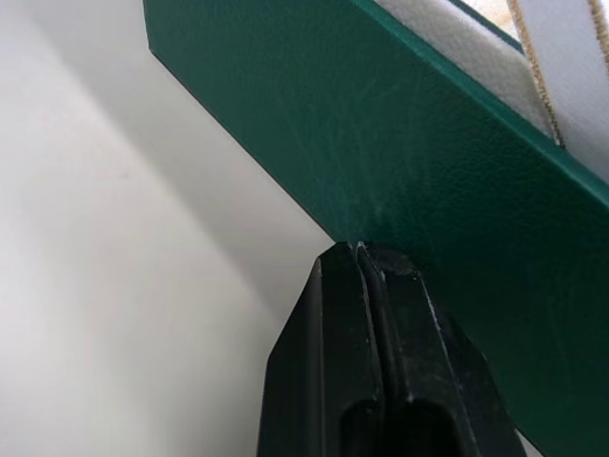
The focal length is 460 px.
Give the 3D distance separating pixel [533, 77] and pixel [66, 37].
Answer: 126 mm
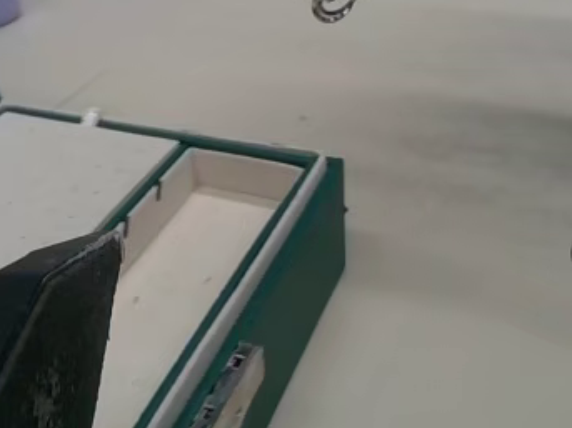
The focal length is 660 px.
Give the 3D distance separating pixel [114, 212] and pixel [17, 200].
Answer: 39 mm
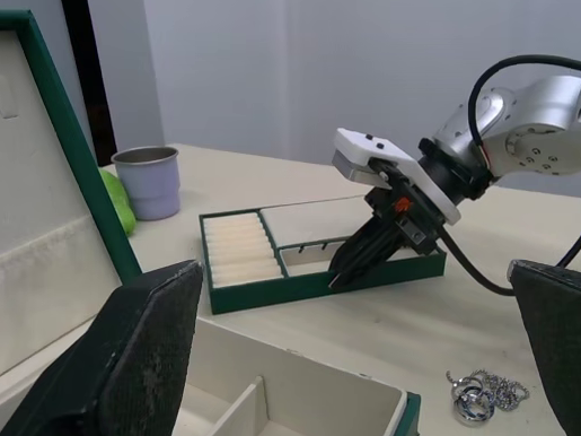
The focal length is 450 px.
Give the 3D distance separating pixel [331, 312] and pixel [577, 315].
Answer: 284 mm
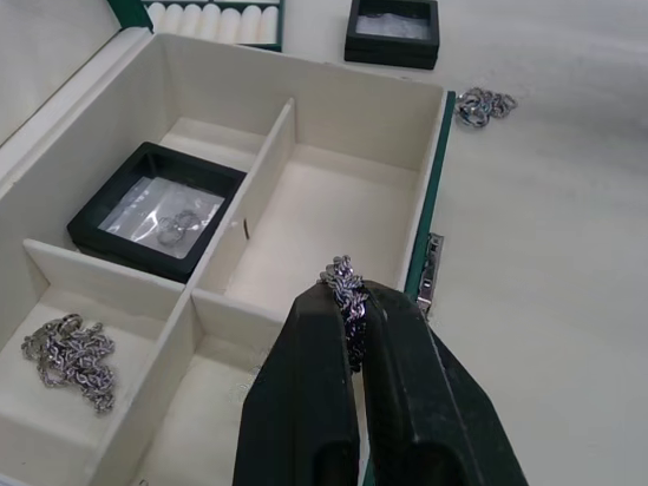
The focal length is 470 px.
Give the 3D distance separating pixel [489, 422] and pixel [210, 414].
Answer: 145 mm
